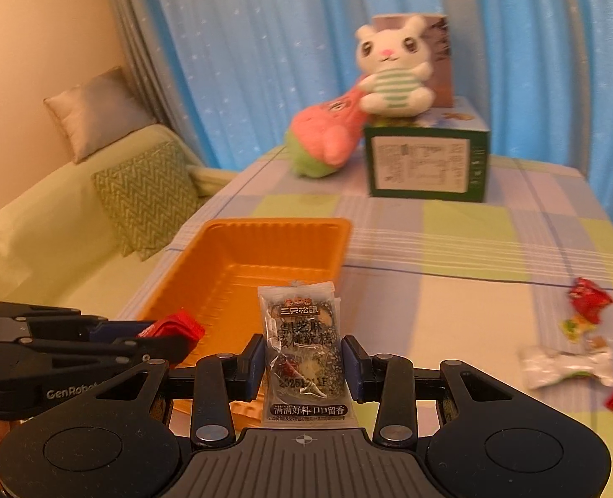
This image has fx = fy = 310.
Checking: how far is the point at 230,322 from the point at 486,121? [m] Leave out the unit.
0.681
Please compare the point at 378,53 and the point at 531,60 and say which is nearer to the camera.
point at 378,53
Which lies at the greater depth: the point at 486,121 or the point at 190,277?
point at 486,121
